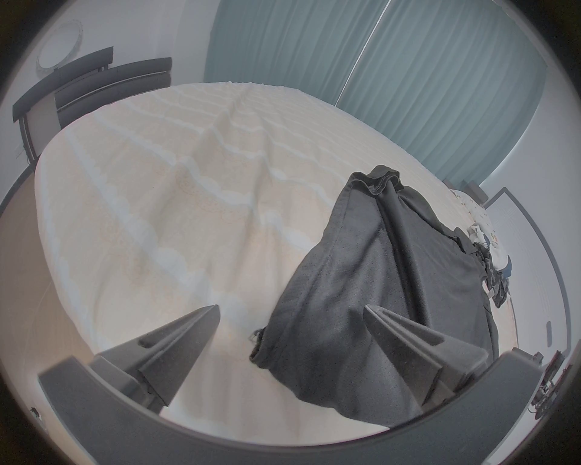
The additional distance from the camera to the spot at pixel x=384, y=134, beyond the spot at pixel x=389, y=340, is 1105 mm.
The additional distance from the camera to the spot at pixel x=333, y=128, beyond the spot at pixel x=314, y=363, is 348 mm.
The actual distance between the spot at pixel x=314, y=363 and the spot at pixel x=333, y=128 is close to 545 mm.
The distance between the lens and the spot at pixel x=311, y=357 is 77 mm.
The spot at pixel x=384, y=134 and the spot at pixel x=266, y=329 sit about 1701 mm from each other.
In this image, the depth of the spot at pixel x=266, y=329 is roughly 83 mm.
